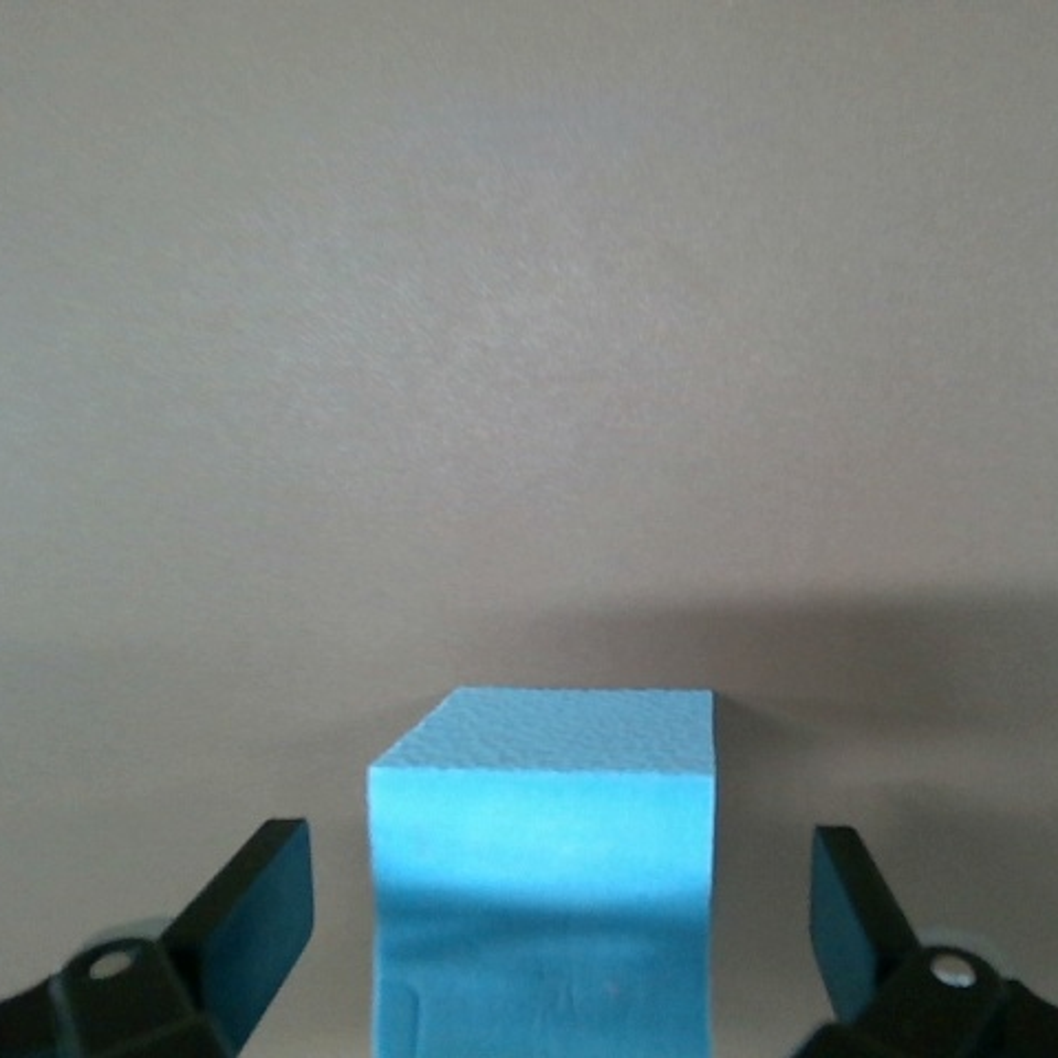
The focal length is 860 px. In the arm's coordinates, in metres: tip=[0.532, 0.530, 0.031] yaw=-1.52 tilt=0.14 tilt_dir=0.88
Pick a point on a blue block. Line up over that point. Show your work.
Blue block: pixel (543, 772)
Where the gripper would land: (568, 842)
Error right in the image: about 0.000 m
Error up in the image: about 0.021 m
Image right, in the arm's axes = (cos(yaw), sin(yaw)) = (cos(-1.52), sin(-1.52)) = (0.051, -0.999)
Image up, in the arm's axes = (-sin(yaw), cos(yaw)) = (0.999, 0.051)
Move = error right * image right + error up * image up = 0.000 * (0.051, -0.999) + 0.021 * (0.999, 0.051) = (0.021, 0.001) m
Goal = tip + move = (0.532, 0.530) + (0.021, 0.001) = (0.553, 0.531) m
Distance to move = sqrt(0.021^2 + 0.001^2) = 0.021 m
Lined up already (within 0.02 m)? 0.021 >= 0.02, so no
